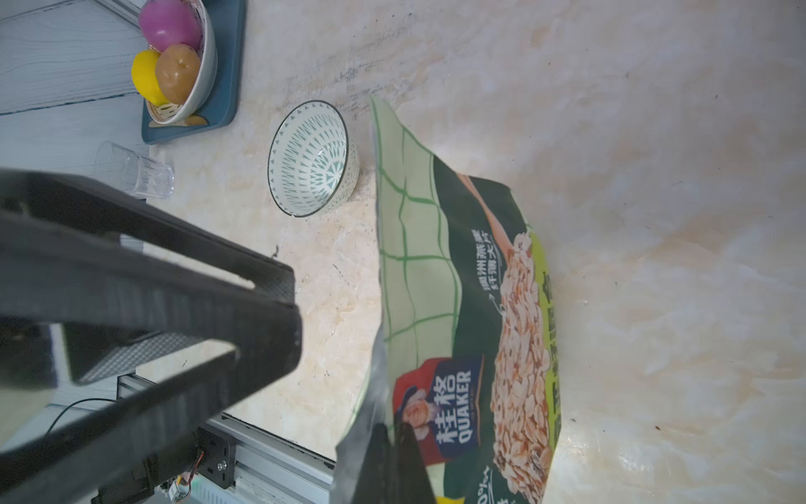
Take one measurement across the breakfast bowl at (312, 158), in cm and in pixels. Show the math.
Actual size ≈ 10.4 cm
Opposite edges: (268, 180), (349, 140)
Size in the image = sqrt((349 - 268)^2 + (180 - 140)^2) = 90 px
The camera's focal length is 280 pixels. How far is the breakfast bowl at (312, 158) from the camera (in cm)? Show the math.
Depth = focal length * actual size / size in the image = 280 * 10.4 / 90 = 32.4 cm
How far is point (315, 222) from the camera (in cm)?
37.1
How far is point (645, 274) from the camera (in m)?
0.208
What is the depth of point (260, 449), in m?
0.401
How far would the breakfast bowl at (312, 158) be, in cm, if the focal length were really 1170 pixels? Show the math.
Depth = focal length * actual size / size in the image = 1170 * 10.4 / 90 = 135.2 cm
